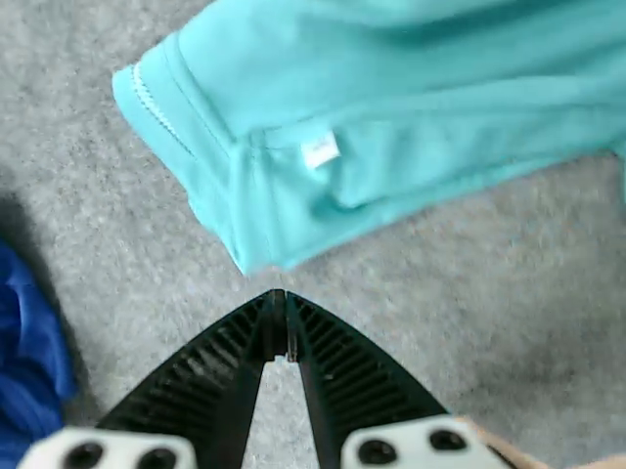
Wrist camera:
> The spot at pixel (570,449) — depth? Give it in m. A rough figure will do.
Looks like 0.23 meters.
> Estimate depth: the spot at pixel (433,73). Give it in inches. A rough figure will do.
Depth: 7 inches.
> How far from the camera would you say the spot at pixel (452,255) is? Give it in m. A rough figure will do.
Roughly 0.20 meters from the viewpoint.
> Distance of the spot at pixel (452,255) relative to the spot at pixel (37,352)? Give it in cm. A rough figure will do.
Around 21 centimeters.
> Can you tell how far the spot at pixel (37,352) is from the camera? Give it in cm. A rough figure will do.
About 23 centimeters.
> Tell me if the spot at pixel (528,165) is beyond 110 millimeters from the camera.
Yes
